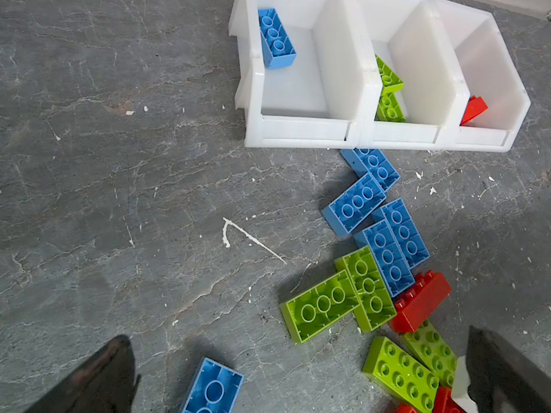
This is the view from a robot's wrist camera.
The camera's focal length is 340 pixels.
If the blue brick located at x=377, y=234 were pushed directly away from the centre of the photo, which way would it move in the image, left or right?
right
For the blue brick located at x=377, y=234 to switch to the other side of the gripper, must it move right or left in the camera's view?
left
